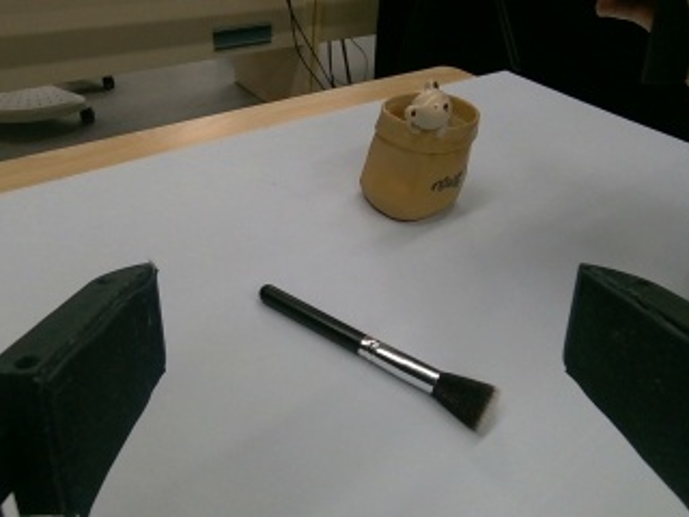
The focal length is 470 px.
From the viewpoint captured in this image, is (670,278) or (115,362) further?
(670,278)

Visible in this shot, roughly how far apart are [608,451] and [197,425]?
20.5 cm

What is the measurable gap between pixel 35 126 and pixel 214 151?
1.69 m

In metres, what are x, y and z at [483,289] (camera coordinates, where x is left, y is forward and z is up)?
(-0.093, 0.324, -0.021)

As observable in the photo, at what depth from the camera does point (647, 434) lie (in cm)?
7.8

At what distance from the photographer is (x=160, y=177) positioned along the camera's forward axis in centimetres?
39.3

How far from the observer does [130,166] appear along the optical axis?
0.40 meters

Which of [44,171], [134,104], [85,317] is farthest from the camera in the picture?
[134,104]

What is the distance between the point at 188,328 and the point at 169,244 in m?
0.08

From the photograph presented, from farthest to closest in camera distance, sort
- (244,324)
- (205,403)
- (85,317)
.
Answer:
1. (244,324)
2. (205,403)
3. (85,317)

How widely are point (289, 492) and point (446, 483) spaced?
2.86 inches

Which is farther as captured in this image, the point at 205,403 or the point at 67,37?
the point at 67,37

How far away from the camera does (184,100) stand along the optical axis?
197.2 centimetres

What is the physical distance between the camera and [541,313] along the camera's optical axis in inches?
12.24

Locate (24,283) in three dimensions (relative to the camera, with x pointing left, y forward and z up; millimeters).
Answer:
(204, 284, -16)

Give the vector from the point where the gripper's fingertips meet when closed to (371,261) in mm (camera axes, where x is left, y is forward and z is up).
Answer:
(-16, 221, 5)

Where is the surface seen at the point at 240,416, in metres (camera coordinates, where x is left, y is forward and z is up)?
(0.053, 0.232, -0.080)

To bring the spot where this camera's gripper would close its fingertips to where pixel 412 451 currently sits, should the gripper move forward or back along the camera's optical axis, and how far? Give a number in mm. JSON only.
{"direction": "forward", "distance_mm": 115}

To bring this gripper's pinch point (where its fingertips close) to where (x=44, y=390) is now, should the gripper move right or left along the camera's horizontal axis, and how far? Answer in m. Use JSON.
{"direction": "left", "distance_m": 0.040}

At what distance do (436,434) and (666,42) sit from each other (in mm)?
259

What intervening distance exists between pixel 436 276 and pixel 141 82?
2.16m

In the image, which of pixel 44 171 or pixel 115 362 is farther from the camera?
pixel 44 171

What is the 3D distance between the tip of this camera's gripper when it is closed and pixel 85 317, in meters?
0.06

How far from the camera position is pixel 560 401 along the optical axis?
0.26 meters

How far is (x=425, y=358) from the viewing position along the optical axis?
0.27 metres

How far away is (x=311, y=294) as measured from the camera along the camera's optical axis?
0.997ft

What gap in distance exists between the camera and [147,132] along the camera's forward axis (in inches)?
19.18
